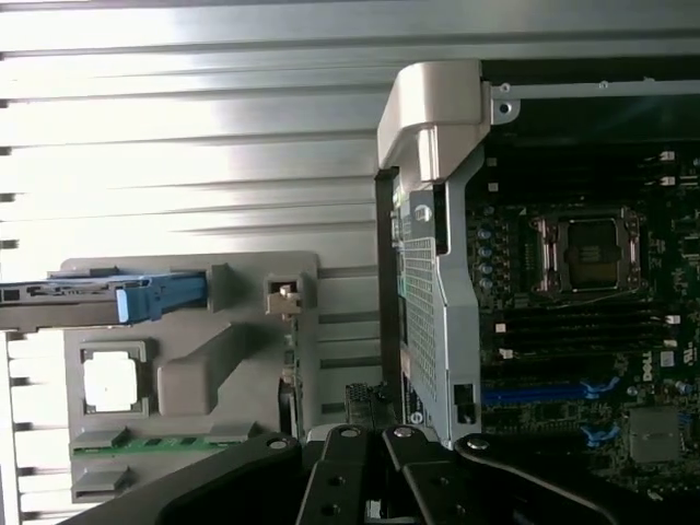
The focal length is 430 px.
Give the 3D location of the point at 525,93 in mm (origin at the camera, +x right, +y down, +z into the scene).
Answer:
(86, -85, 209)

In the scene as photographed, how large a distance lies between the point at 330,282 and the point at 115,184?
20.5 centimetres

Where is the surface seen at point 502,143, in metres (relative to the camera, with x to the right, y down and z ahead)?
(0.122, -0.099, 0.342)

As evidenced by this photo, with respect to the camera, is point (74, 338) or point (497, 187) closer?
point (497, 187)

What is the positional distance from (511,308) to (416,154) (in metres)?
0.189

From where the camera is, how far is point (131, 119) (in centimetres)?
36.7

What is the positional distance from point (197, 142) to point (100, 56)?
4.40 inches

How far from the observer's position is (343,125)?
0.370m

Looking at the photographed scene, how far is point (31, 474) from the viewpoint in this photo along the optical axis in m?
0.377

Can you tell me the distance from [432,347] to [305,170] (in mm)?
201

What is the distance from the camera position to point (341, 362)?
1.245ft

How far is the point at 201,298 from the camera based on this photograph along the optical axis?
0.327 m

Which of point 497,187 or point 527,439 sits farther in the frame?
point 527,439

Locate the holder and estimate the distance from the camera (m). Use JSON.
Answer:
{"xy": [187, 366], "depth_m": 0.231}

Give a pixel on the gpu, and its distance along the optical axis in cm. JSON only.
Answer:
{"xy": [289, 362], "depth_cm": 30.1}

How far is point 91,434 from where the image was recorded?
0.358m

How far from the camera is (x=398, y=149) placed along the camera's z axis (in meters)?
0.260

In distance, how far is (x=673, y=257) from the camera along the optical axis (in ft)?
1.203

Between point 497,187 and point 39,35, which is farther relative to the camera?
point 39,35
